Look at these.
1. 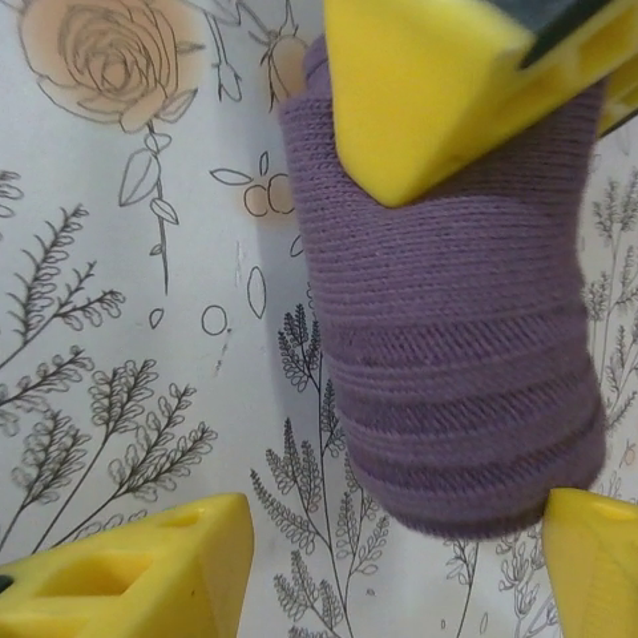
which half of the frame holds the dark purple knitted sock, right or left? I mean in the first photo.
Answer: right
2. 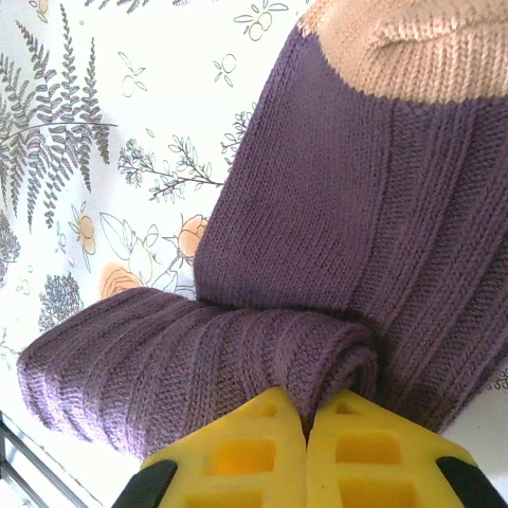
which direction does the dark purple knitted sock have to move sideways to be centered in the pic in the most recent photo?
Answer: right
